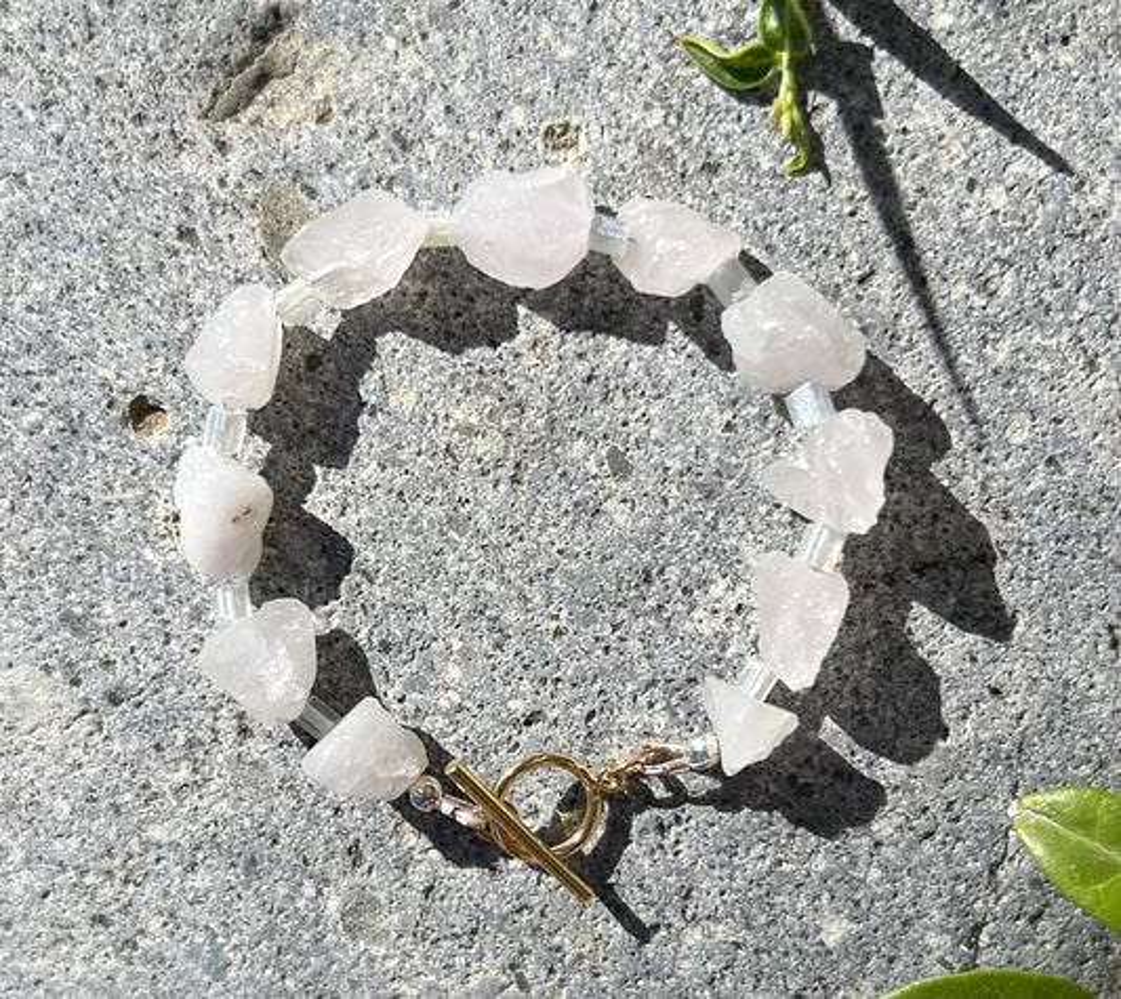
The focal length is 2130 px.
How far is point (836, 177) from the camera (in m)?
0.209
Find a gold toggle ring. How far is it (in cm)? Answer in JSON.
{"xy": [568, 768], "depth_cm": 21.4}
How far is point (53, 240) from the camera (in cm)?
21.7
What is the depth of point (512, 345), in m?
0.214
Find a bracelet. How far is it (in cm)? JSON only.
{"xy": [528, 257], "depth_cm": 20.5}
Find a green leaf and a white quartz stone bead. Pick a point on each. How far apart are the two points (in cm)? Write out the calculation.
Green leaf: at (1077, 846), depth ≈ 19.6 cm
White quartz stone bead: at (791, 337), depth ≈ 20.2 cm
Offset in the image plane ≈ 5.4 cm
Depth offset = 20.2 − 19.6 = 0.6 cm
Distance = √(offset in the image plane² + depth offset²) = √(5.4² + 0.6²) = 5.4 cm
